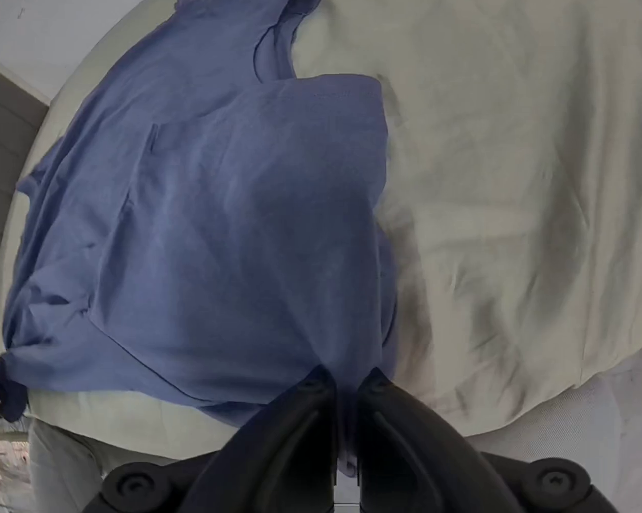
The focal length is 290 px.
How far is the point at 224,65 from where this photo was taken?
20.0cm

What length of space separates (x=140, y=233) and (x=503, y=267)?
0.742ft

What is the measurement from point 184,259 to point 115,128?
8.17 inches

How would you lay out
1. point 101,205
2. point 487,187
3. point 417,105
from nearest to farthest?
point 487,187
point 417,105
point 101,205

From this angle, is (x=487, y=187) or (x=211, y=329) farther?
(x=211, y=329)

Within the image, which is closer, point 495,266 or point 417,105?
point 495,266

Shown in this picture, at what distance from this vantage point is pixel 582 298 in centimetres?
8.6

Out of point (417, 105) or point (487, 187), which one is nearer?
point (487, 187)

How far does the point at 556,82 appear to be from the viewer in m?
0.108

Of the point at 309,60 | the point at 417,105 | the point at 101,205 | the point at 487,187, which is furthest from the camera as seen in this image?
the point at 101,205

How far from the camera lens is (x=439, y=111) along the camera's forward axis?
0.129 meters

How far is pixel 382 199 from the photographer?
5.05 inches

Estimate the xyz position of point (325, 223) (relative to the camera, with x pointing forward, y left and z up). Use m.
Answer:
(0.128, -0.002, 0.015)

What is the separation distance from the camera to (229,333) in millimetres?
143

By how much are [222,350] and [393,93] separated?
0.551ft

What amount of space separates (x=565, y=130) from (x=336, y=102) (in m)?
0.125

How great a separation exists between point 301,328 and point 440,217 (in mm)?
78

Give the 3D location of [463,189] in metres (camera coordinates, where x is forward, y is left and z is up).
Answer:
(0.116, -0.063, 0.030)

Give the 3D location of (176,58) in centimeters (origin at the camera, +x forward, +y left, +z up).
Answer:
(23.4, 15.6, 20.6)

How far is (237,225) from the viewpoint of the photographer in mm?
148

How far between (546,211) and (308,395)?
122mm

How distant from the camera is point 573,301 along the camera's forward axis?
8.8cm

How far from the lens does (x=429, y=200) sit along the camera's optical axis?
0.395ft
